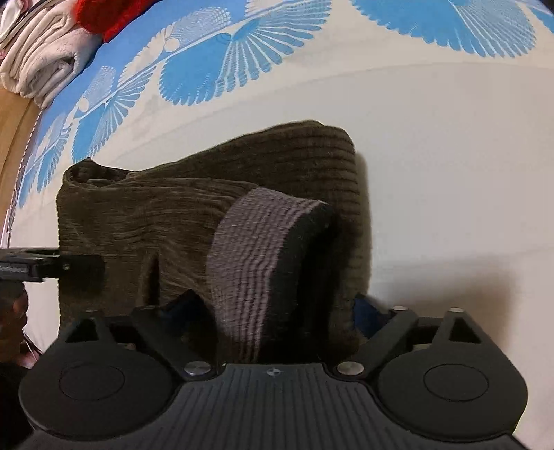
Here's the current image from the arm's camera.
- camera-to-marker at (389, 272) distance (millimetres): Marker not visible
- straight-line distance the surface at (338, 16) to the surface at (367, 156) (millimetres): 210
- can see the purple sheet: No
